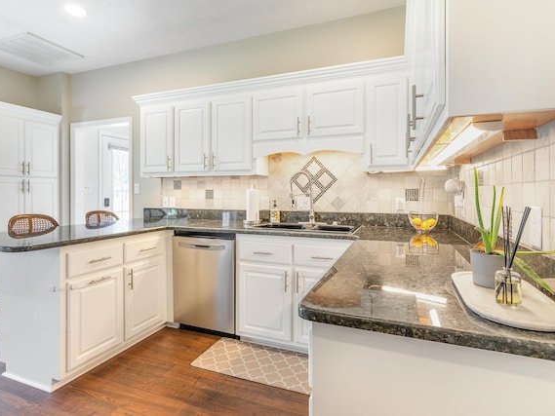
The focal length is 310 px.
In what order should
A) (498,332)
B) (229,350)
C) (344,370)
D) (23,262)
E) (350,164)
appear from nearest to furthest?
(498,332)
(344,370)
(23,262)
(229,350)
(350,164)

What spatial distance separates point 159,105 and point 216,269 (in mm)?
1754

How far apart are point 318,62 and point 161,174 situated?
6.09ft

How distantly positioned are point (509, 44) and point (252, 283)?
205 centimetres

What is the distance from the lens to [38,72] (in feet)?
12.5

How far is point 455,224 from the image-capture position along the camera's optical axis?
223 cm

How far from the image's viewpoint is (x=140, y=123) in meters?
3.13

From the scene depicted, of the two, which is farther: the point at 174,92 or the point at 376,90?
the point at 174,92

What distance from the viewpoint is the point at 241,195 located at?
10.1ft

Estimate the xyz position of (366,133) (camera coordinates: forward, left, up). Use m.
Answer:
(2.37, -0.68, 0.57)

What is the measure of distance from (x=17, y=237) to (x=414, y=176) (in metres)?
2.83

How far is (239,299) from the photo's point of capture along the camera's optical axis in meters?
2.40

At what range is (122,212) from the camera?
498 centimetres

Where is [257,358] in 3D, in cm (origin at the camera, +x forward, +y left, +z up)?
(219, 15, -108)

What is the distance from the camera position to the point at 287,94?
8.38 feet

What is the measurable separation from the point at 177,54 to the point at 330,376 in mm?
3567

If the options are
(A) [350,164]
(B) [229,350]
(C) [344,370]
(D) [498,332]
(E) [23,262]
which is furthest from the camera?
(A) [350,164]

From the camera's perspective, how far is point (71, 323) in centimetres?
182

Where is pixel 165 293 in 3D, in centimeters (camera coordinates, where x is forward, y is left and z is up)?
(263, 97, -74)

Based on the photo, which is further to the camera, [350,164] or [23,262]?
[350,164]

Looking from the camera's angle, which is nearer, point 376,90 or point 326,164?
point 376,90

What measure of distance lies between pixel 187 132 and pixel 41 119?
80.7 inches

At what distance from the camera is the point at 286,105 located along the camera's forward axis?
2.56 meters
